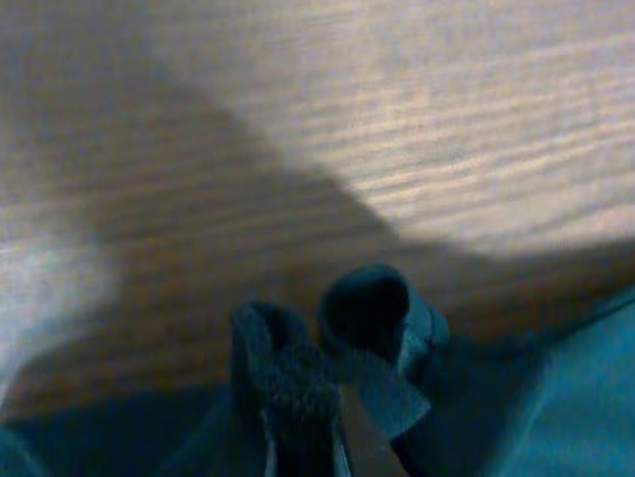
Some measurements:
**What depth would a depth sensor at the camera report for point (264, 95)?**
17.5 cm.

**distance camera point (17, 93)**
15.0 cm.

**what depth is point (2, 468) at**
15.0 cm.

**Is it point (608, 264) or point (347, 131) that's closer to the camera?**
Point (347, 131).

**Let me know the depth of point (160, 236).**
16.6 cm.

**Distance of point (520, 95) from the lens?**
21.0 cm.

